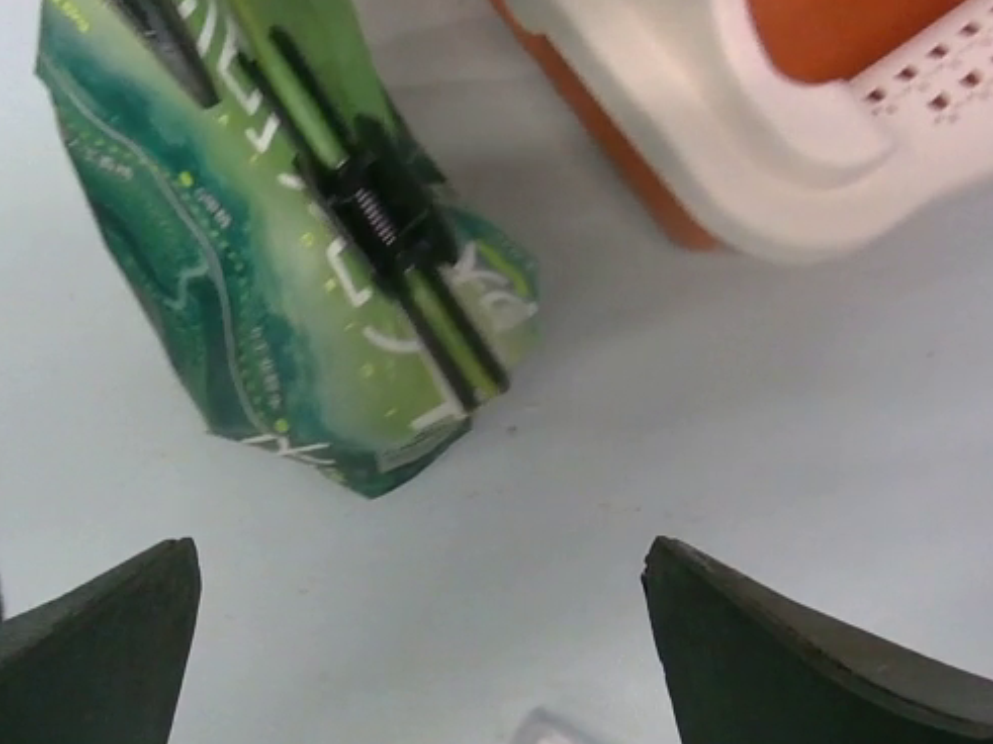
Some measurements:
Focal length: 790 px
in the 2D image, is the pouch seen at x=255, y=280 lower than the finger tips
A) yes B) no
B) no
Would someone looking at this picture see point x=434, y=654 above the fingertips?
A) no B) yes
A) no
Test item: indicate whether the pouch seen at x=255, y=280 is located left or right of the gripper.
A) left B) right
A) left
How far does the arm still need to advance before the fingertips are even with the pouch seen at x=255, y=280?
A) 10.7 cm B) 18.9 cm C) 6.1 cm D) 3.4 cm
A) 10.7 cm
